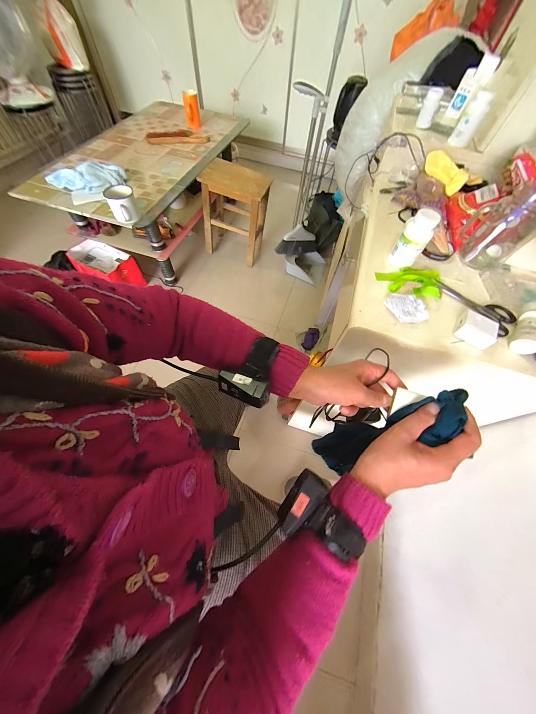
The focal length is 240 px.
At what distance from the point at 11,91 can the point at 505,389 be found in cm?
288.0

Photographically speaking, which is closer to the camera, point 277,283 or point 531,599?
point 531,599

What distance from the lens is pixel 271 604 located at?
0.234 metres

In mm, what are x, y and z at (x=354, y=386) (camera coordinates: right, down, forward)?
(109, 37, 300)

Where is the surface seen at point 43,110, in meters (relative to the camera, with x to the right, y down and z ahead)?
(-1.510, -1.661, 1.593)

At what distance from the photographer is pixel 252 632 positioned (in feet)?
0.717

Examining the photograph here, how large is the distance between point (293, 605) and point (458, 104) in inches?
47.62

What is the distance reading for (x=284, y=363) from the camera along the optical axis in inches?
12.08

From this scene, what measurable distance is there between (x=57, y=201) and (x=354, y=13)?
6.366 feet

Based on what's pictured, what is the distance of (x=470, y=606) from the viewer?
0.570 metres

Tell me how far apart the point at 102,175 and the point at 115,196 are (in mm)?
286

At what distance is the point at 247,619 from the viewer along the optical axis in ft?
0.755

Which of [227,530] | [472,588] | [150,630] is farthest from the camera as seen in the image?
[472,588]

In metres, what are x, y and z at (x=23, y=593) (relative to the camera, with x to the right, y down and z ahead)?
(-0.119, 0.115, 0.115)

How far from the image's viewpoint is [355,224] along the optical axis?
1.038 metres

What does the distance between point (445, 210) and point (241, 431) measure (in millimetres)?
1015

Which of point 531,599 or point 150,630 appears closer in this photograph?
point 150,630

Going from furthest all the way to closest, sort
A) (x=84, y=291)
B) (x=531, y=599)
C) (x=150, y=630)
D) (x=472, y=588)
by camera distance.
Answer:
(x=472, y=588)
(x=531, y=599)
(x=84, y=291)
(x=150, y=630)

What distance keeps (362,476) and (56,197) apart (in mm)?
1564

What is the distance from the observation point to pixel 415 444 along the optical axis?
0.276 m

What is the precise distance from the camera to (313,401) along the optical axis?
12.72 inches

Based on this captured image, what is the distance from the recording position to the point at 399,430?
0.282 metres
